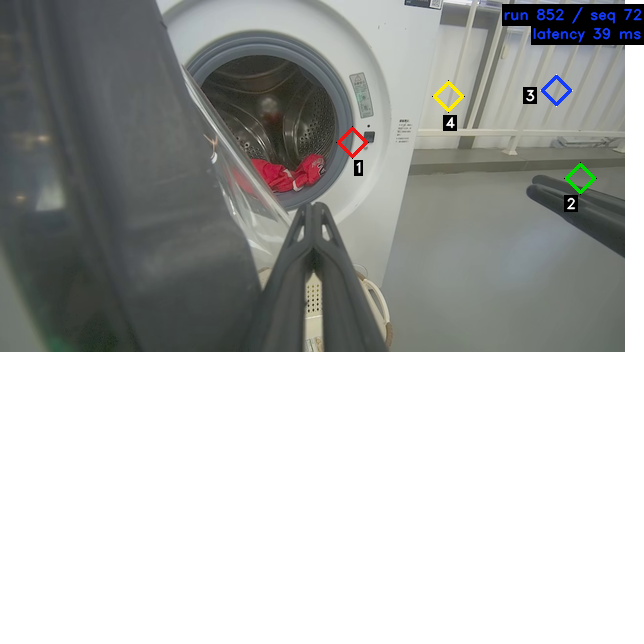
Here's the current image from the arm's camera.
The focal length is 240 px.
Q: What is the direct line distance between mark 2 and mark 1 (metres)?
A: 1.83 m.
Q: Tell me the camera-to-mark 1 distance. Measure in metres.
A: 0.48 m.
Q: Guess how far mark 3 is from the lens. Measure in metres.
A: 1.48 m.
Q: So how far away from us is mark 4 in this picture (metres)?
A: 1.48 m.
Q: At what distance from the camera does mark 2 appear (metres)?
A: 1.40 m.
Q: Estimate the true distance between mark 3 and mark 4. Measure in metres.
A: 0.74 m.
